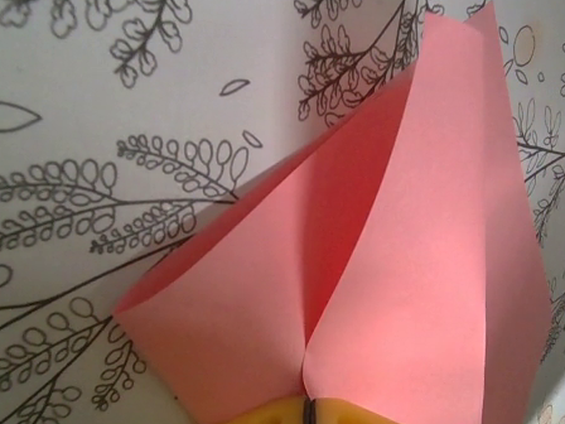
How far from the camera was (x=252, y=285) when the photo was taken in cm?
7.4

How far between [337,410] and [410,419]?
0.081ft

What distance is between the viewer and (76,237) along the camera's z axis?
0.201 feet

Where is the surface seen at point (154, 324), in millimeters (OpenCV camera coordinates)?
(-18, 16, 68)

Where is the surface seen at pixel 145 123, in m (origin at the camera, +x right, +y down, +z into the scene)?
(-0.017, -0.011, 0.064)

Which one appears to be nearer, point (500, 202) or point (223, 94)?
point (223, 94)

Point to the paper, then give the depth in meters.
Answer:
(420, 279), 0.090 meters

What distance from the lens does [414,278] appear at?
0.089 metres

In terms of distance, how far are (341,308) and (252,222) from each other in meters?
0.024

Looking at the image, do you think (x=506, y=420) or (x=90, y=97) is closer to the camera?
(x=90, y=97)

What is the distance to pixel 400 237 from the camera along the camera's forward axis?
86 mm

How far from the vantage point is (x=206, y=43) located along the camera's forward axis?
0.067 meters

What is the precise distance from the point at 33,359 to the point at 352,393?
2.13 inches

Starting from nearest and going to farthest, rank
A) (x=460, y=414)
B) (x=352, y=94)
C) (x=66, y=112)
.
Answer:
(x=66, y=112), (x=352, y=94), (x=460, y=414)

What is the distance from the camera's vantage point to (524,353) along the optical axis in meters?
0.120

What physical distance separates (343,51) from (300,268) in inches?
1.41

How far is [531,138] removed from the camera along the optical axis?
12.2 centimetres

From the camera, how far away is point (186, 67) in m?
0.066
